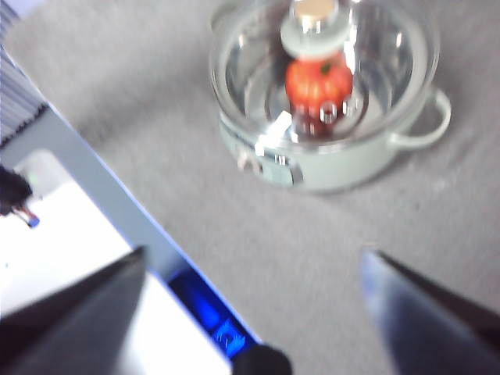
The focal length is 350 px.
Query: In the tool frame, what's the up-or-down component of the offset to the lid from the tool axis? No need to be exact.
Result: 4 centimetres up
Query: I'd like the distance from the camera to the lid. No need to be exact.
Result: 42 centimetres
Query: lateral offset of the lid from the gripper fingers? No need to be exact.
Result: 7 centimetres right
